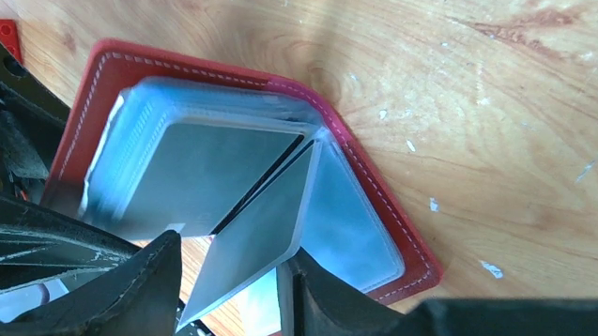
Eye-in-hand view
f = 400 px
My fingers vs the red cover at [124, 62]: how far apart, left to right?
Left by 0.027 m

